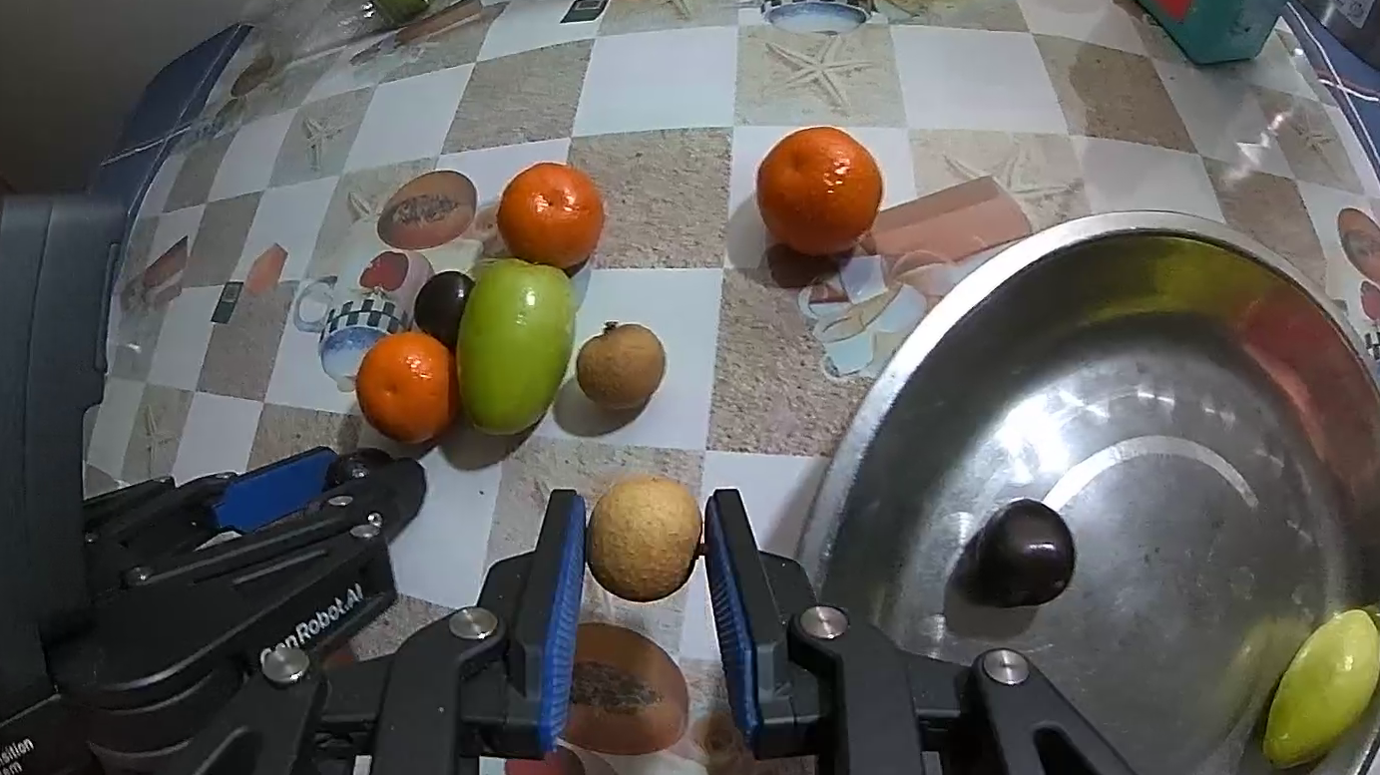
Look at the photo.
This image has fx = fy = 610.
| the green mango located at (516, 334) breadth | 35 mm |
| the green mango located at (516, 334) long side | 53 mm |
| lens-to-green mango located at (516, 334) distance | 178 mm |
